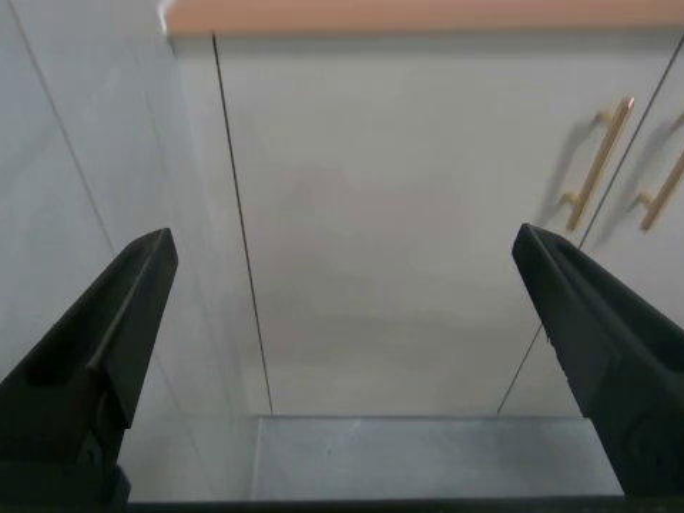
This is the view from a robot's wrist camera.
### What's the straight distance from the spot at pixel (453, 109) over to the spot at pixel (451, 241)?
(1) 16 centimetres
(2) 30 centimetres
(1)

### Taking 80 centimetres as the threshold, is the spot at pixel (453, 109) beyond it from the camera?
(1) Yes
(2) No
(2)

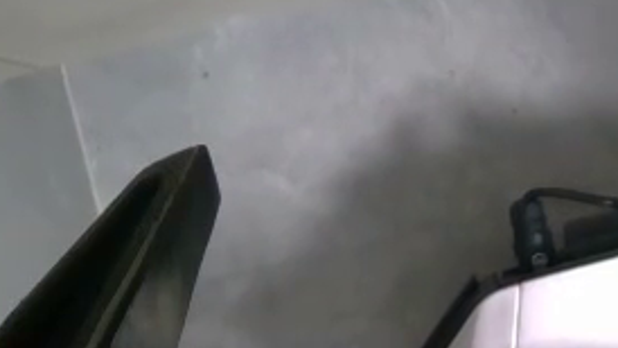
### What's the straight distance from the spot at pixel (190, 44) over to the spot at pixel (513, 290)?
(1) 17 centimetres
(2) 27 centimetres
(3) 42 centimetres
(3)

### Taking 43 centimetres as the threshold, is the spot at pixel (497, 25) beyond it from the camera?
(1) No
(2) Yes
(2)

